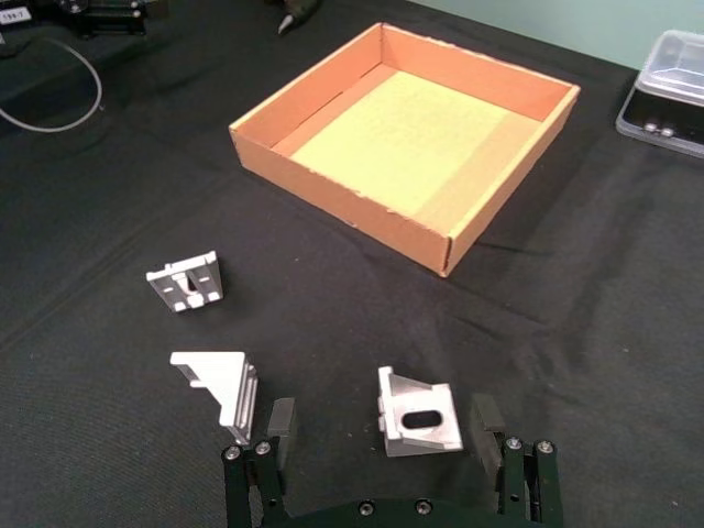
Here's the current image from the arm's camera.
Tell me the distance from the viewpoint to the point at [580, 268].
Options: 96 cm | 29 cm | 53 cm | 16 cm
29 cm
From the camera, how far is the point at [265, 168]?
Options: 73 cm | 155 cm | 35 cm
35 cm
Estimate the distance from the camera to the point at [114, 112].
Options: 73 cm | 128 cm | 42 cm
42 cm
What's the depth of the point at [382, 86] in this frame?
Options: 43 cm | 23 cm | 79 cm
43 cm
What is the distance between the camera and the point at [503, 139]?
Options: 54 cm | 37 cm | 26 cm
37 cm
